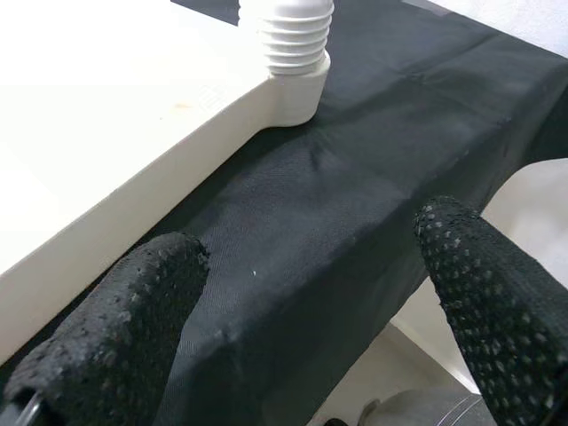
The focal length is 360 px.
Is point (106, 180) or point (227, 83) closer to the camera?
point (106, 180)

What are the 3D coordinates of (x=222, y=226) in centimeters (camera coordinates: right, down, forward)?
(-3.3, 0.8, 18.7)

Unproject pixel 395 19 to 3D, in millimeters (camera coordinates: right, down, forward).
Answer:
(131, -227, 425)

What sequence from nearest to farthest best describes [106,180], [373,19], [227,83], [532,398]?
1. [532,398]
2. [106,180]
3. [227,83]
4. [373,19]

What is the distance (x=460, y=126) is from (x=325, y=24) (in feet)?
0.49

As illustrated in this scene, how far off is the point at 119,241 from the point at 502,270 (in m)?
0.15

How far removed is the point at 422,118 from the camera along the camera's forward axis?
28.4 centimetres

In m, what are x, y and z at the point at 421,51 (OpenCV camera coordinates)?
(0.142, -0.168, 0.375)

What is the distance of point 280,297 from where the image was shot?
6.60 inches

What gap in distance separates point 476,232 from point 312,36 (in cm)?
15.9

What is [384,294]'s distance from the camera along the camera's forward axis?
0.23m

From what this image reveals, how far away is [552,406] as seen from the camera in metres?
0.06

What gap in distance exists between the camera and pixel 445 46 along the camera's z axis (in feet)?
1.28

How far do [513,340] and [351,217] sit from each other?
5.51 inches

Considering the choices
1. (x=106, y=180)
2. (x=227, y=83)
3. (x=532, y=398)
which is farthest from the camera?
(x=227, y=83)

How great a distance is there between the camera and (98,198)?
140 mm

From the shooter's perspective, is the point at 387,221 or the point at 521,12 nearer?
the point at 387,221

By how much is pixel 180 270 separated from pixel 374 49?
1.141ft

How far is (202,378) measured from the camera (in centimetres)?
14.4

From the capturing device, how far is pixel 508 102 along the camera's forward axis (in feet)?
1.07

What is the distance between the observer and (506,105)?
32.1cm

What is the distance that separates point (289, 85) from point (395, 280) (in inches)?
5.61

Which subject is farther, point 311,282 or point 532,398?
point 311,282
